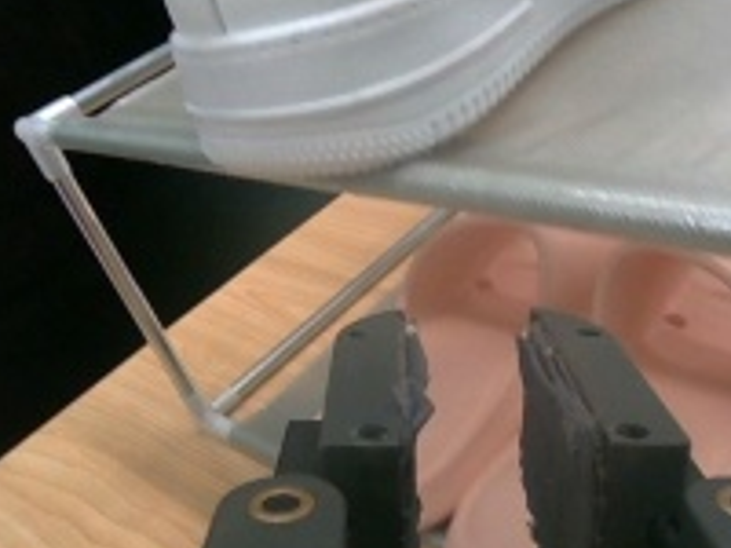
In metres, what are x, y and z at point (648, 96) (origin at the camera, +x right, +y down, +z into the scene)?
(0.073, -0.045, 0.204)

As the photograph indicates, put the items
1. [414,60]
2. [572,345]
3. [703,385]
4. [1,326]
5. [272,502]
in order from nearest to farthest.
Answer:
1. [272,502]
2. [572,345]
3. [414,60]
4. [703,385]
5. [1,326]

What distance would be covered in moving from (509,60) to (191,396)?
11.61 inches

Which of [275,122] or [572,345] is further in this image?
[275,122]

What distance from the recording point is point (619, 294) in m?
0.341

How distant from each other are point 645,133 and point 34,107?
1.167 meters

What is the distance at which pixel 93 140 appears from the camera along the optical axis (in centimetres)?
31.5

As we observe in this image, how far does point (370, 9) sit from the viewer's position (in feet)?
0.593

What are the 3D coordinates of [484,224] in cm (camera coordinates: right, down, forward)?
(5.8, -2.3, 38.8)

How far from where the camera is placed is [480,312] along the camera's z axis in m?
0.411

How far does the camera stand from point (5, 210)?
119.9 cm

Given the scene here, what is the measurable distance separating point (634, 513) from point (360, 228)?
51.3cm

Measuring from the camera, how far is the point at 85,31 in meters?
1.226

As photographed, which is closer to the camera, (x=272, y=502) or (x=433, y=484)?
(x=272, y=502)

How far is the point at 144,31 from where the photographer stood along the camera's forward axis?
1.287 m

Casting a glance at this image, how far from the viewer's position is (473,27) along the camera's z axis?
19.5 centimetres

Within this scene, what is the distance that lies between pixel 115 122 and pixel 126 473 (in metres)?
0.213
